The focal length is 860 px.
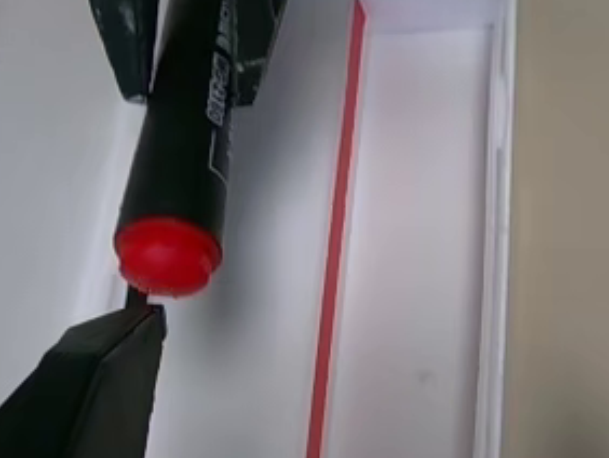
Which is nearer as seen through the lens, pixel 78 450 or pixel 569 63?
pixel 78 450

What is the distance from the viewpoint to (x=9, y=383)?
18.1 cm

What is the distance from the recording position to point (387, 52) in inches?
8.69

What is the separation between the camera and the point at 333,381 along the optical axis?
0.19m

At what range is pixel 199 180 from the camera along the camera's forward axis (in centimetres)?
14.9

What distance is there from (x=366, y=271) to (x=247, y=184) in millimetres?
39

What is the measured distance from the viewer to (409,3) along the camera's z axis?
220 mm

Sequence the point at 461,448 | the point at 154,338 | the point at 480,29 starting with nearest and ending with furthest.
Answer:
the point at 154,338, the point at 461,448, the point at 480,29

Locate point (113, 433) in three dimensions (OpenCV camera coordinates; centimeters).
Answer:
(-2.2, 2.4, 9.9)

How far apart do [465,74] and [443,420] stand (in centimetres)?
8.6

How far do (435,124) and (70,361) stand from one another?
0.429 feet

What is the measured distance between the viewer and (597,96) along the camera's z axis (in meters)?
0.20

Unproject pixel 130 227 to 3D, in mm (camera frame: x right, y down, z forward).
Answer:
(-29, 0, 143)

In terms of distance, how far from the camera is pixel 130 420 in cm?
10.7

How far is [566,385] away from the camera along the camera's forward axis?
17.4 centimetres

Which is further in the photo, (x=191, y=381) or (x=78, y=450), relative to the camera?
(x=191, y=381)

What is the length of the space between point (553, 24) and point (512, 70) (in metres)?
0.02

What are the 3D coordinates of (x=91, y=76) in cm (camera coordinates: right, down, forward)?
(-5.2, -3.7, 21.8)

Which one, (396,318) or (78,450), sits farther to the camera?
(396,318)

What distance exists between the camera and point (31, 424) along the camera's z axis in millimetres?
88

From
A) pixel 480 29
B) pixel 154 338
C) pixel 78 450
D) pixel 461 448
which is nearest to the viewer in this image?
pixel 78 450

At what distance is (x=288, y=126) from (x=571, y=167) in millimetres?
70
